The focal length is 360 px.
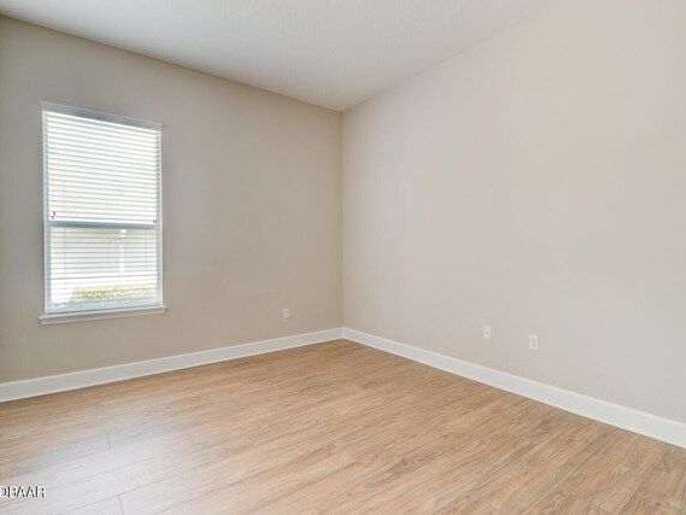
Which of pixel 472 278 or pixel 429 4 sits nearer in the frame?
pixel 429 4

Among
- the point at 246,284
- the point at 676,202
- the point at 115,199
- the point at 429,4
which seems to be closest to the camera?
the point at 676,202

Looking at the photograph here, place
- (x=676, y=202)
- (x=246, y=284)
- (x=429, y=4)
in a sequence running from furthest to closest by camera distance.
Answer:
(x=246, y=284) > (x=429, y=4) > (x=676, y=202)

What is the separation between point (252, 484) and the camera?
71.1 inches

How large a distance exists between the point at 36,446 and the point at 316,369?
2.11m

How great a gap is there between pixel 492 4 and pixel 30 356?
4.47m

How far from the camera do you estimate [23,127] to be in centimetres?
277

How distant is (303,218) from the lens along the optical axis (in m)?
4.41

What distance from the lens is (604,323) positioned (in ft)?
8.32

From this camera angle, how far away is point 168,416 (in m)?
2.51

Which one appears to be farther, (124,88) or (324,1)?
(124,88)

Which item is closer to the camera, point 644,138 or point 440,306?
point 644,138

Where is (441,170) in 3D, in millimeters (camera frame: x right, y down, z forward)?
(967, -851, 3558)

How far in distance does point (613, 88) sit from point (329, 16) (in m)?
2.07

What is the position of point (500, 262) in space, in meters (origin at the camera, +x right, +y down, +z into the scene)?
(1.35, 0.04, 3.10)

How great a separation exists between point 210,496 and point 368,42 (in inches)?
135

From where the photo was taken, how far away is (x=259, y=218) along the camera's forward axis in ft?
13.3

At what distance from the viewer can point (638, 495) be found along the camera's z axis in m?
1.77

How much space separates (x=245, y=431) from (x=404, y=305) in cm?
219

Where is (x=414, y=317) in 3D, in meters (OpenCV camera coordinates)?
(0.76, 0.65, 3.87)

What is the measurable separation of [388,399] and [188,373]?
1.90 m

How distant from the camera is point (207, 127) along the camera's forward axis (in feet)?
12.0

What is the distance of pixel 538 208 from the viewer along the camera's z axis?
285 cm
